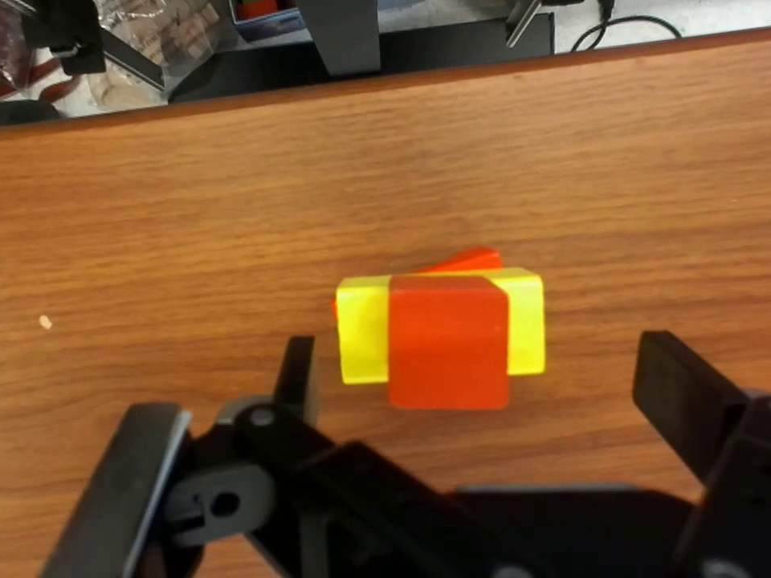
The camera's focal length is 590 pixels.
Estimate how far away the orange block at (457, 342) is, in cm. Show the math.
Physical size ≈ 3.2 cm
Opposite edges: (389, 342), (507, 342)
Size in pixels = 507 - 389 = 118 px
Distance = focal length × physical size / size in pixels = 590 × 3.2 / 118 = 16.0 cm
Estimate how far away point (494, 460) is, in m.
0.240
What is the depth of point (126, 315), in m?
0.237
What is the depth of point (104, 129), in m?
0.229
